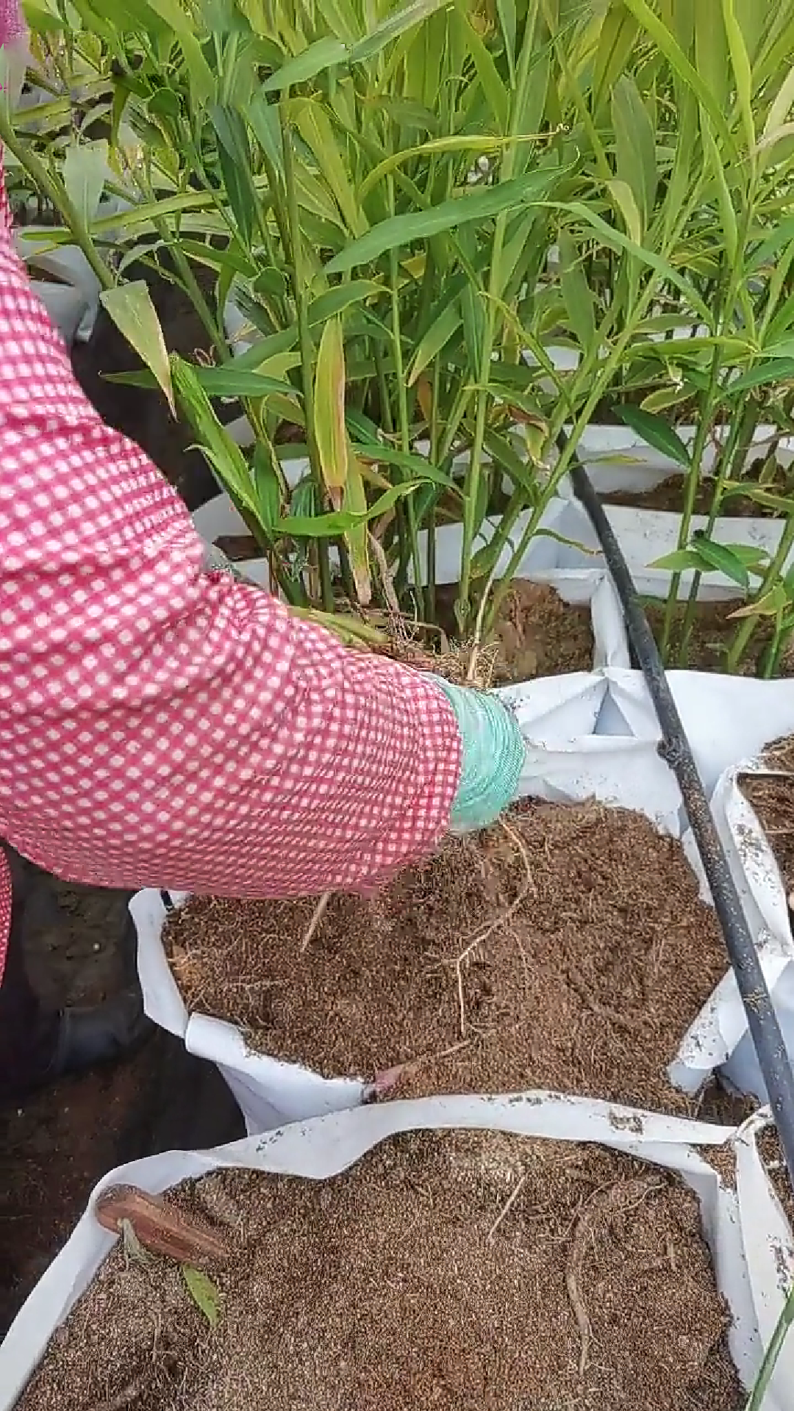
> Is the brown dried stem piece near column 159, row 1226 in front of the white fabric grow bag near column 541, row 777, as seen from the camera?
yep
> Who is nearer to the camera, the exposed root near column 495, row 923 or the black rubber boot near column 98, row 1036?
the exposed root
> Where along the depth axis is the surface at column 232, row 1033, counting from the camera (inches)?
36.8in
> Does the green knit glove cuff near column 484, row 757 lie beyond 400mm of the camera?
yep
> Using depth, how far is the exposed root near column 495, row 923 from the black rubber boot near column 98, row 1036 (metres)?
0.344m
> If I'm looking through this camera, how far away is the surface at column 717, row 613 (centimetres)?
117.2cm
